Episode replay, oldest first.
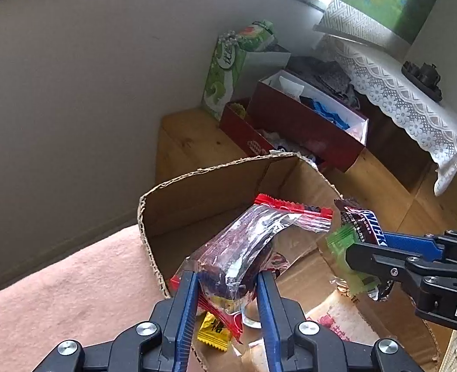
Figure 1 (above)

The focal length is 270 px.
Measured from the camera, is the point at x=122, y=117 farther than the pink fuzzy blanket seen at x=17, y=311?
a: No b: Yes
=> b: Yes
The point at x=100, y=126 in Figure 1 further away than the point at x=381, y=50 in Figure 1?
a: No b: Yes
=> a: No
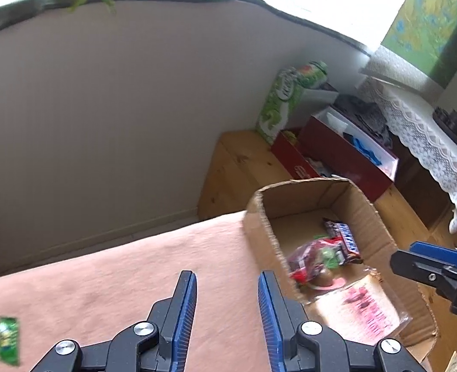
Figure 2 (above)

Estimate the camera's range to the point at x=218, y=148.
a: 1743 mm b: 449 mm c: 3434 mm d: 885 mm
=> d: 885 mm
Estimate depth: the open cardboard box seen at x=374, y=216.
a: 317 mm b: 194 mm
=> a: 317 mm
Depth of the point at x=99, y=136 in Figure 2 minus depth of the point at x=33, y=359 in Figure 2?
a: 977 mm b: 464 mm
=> b: 464 mm
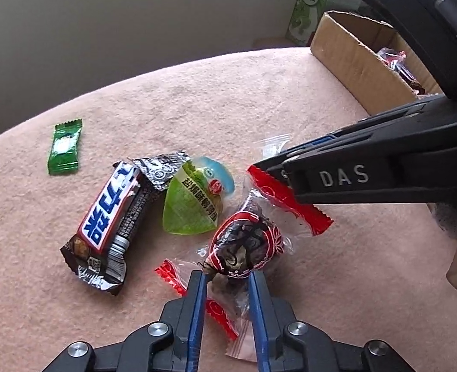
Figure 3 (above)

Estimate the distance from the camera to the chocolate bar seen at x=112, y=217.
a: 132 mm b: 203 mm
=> a: 132 mm
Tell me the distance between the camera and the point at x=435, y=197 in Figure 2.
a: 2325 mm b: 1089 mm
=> b: 1089 mm
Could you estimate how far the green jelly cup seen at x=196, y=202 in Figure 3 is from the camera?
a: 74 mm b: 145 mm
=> b: 145 mm
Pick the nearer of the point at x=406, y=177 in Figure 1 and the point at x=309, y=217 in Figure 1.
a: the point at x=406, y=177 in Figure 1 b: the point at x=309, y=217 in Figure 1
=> b: the point at x=309, y=217 in Figure 1
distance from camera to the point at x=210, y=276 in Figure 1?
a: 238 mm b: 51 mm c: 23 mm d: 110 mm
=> d: 110 mm
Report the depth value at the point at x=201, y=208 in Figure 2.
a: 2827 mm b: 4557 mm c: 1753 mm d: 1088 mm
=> d: 1088 mm
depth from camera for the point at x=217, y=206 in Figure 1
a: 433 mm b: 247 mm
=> b: 247 mm
